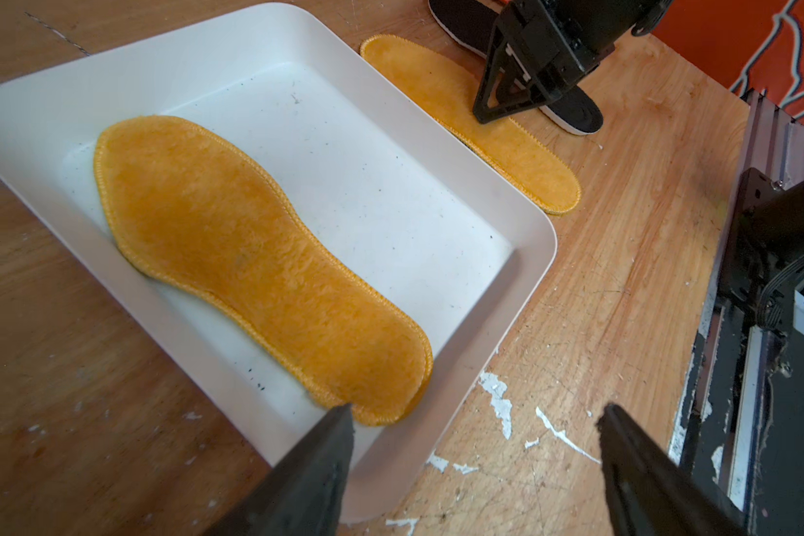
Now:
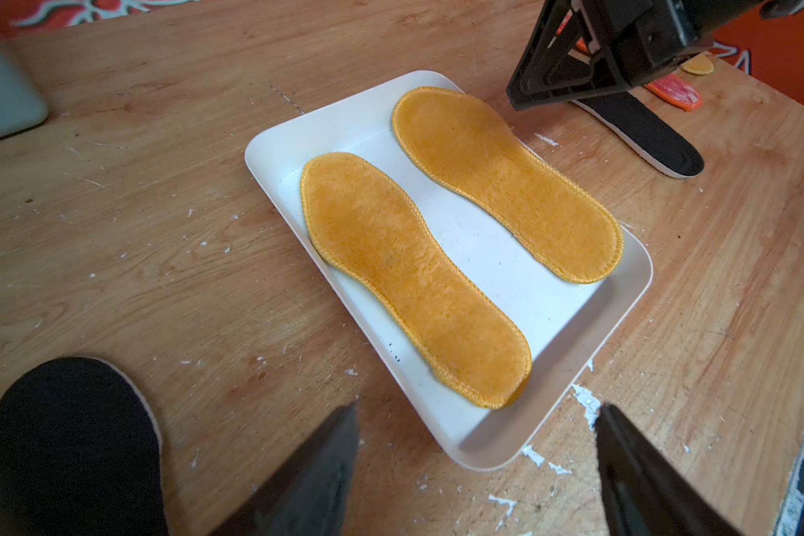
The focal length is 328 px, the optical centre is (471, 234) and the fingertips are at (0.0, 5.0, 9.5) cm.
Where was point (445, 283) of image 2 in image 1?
[321, 282]
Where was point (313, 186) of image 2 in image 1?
[116, 166]
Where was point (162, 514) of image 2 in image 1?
out of view
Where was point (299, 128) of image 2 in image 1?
[83, 78]
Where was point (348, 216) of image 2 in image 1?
[176, 207]
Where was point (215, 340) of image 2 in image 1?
out of view
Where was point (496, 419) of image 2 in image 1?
[392, 435]
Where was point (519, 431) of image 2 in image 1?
[423, 441]
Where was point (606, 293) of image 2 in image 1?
[512, 268]
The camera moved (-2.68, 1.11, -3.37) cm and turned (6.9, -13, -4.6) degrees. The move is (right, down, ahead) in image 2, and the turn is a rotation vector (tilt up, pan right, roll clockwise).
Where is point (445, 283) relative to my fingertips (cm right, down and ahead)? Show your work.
In image 1: (321, 282)
Lens distortion: small
With the camera's turn undone = (321, 282) rotated by (-6.9, 13, 4.6) degrees = (397, 309)
Shift in x = 397 - 445 = -48 px
Pixels from centre = 397 - 471 = -74 px
Depth = (focal length × move right - pixels from centre × move ahead) / shift = (328 × (-2.68) - (-74) × (-3.37)) / (-48) = (-879.04 - 249.38) / (-48) = -1128.42 / (-48) = 23.5 cm
Right of the camera ≈ -1.9 cm
Down from the camera ≈ 3.3 cm
Offset = (right, down, depth) - fingertips = (-1.9, 3.3, 23.5) - (0.0, 5.0, 9.5) = (-1.9, -1.7, 14.0) cm
If I closed now, would that point be between the fingertips? no
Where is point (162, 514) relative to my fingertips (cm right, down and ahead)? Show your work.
In image 1: out of view, so can't triangulate
Estimated depth ≈ 16.0 cm
Right of the camera ≈ -15.2 cm
Down from the camera ≈ 12.9 cm
Offset = (right, down, depth) - fingertips = (-15.2, 12.9, 16.0) - (0.0, 5.0, 9.5) = (-15.2, 7.9, 6.5) cm
If I closed now, would that point be between the fingertips? no
